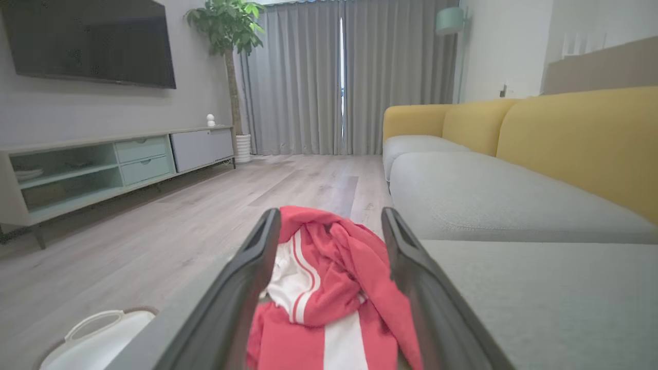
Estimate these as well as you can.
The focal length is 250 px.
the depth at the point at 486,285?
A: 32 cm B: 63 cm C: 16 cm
A

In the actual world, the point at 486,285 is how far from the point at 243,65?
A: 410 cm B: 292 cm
A

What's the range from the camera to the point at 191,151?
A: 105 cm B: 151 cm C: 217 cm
C

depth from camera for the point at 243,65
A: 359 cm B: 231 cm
A

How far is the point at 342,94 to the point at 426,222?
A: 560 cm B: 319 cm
B

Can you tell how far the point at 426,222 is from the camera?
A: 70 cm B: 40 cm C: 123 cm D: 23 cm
A

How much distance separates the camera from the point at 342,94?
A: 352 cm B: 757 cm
A

